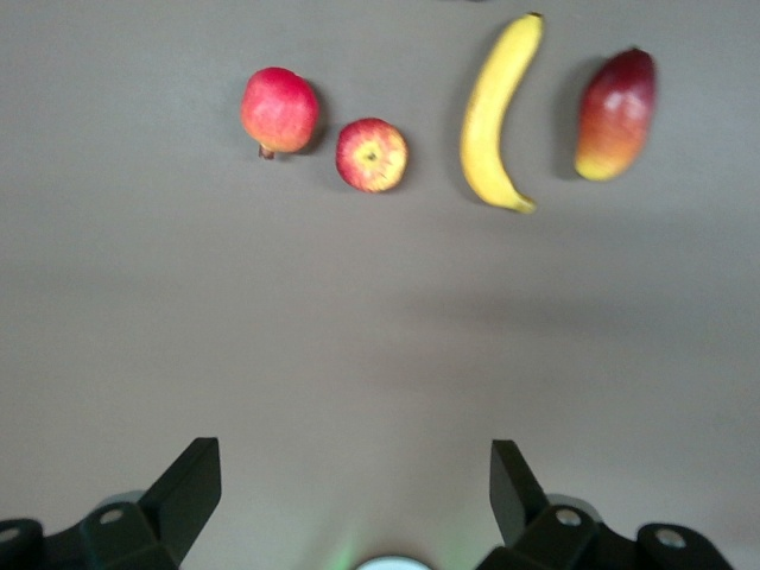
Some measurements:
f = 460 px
Give the apple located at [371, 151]'s location relative to the fingertip point as (x, y, z) in m; axes follow the camera with x right, y down, z forward.
Answer:
-0.002, -0.196, 0.280
From the spot where the gripper fingertips meet, where is the banana? I want three numbers in m, along the camera axes x right, y down, z forward.
Answer:
0.129, -0.280, 0.274
